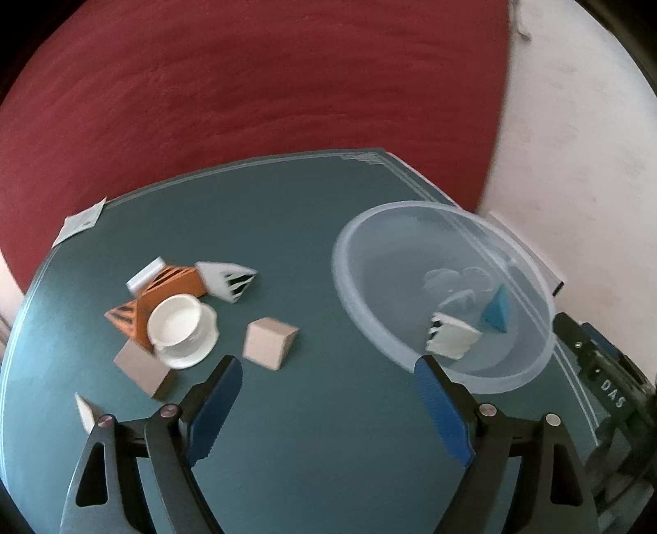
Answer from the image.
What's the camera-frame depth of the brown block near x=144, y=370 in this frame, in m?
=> Approximately 0.148 m.
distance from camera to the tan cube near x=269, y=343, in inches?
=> Approximately 6.9 in.
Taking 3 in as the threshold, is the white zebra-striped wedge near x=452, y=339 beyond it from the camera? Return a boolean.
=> True
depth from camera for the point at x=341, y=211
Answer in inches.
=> Approximately 12.7 in.
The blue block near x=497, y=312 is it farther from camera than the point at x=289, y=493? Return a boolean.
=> True
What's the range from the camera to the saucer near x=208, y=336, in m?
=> Approximately 0.184 m.
